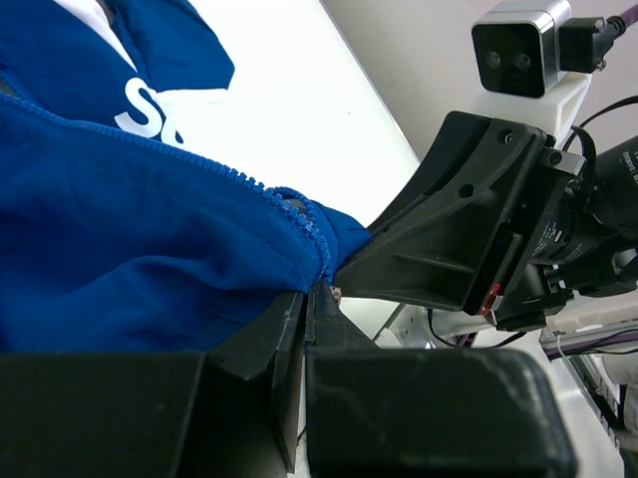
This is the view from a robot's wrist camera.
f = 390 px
Is the spot at pixel (x=301, y=27) more in the foreground than the jacket at (x=121, y=228)?
Options: No | Yes
No
Camera distance of the spot at pixel (x=357, y=458)? No need to be exact.
3 cm
How far does the camera sit from the spot at pixel (x=120, y=190)?
Options: 61 cm | 14 cm | 37 cm | 23 cm
14 cm
which is nearer, the spot at pixel (x=35, y=188) or the spot at pixel (x=236, y=53)
Options: the spot at pixel (x=236, y=53) | the spot at pixel (x=35, y=188)
the spot at pixel (x=35, y=188)
Is it more than 100 cm from the camera to the spot at pixel (x=429, y=87)?
Options: No | Yes
No
25 cm — is the spot at pixel (x=59, y=253) closer than that to the camera?
Options: Yes | No
Yes
